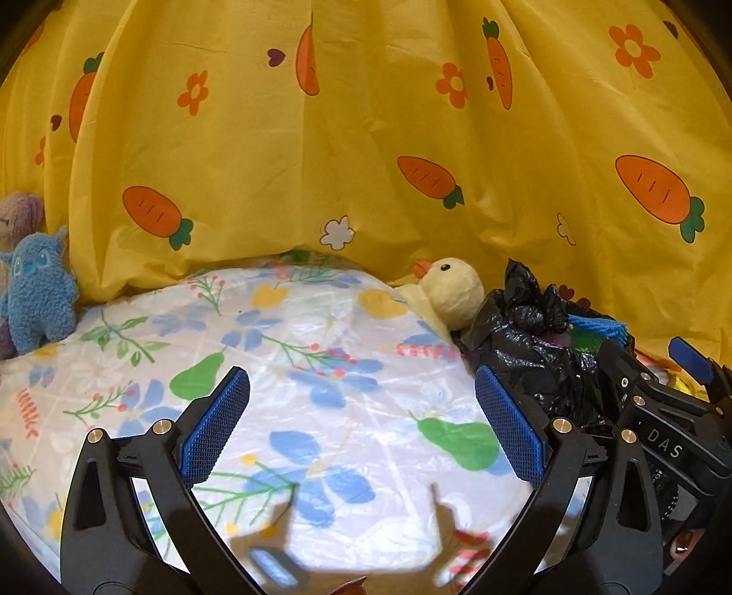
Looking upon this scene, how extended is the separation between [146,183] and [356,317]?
17.65 inches

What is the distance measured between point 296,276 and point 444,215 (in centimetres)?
34.9

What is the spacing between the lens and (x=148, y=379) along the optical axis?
0.251 metres

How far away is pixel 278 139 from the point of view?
0.355 metres

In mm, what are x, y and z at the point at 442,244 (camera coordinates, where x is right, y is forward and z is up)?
(187, 628, 111)

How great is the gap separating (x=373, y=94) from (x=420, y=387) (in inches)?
20.15

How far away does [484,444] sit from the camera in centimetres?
21.7

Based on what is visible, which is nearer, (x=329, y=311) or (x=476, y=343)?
(x=476, y=343)

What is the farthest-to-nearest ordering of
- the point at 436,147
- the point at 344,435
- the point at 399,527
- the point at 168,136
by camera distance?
the point at 436,147
the point at 168,136
the point at 344,435
the point at 399,527

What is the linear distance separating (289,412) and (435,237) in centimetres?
50.8

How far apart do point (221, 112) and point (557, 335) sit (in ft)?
1.778

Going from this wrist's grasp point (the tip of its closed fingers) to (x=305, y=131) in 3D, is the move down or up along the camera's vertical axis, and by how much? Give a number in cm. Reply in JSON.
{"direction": "up", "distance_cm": 27.2}

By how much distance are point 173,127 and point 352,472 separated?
1.828ft

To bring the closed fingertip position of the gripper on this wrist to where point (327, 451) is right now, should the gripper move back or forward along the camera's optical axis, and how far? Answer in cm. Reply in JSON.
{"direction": "forward", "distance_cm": 8.2}

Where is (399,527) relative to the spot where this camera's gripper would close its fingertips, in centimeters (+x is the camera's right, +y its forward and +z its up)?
(2.7, 1.8, -13.7)

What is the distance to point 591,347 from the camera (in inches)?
9.00

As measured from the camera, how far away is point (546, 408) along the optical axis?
0.223 m

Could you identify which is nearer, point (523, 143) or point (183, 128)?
point (183, 128)

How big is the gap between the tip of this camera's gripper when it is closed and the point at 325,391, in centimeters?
17.1

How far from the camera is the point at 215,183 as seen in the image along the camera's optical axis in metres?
0.382

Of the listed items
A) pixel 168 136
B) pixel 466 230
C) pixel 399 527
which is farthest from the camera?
pixel 466 230

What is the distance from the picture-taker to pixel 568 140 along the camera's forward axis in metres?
0.286

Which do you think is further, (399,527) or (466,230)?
(466,230)

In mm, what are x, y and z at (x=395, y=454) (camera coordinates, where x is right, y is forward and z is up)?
(29, 212, -142)

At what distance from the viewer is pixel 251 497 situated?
0.159 meters

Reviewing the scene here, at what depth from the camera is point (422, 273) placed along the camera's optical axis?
551mm

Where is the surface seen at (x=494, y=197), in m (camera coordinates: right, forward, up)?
(0.262, 0.486, 0.187)
